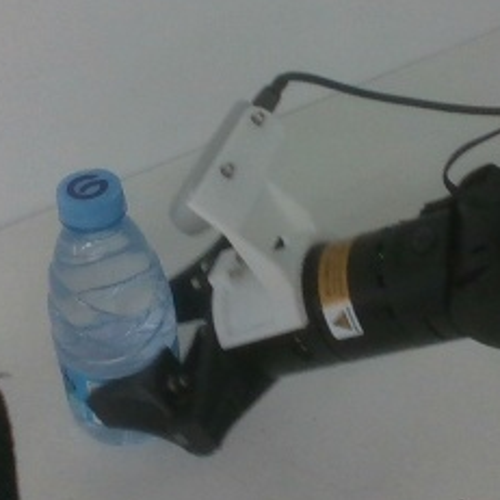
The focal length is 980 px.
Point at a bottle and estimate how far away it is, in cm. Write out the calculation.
Location: (111, 304)
Edge pixels: (51, 316), (169, 296)
Size in pixels = √((169 - 51)² + (316 - 296)²) = 120 px
Actual size ≈ 5.9 cm
Depth = focal length × actual size / size in pixels = 980 × 5.9 / 120 = 48.2 cm
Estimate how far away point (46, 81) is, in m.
0.67
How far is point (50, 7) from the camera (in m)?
0.64
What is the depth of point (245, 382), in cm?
47.7
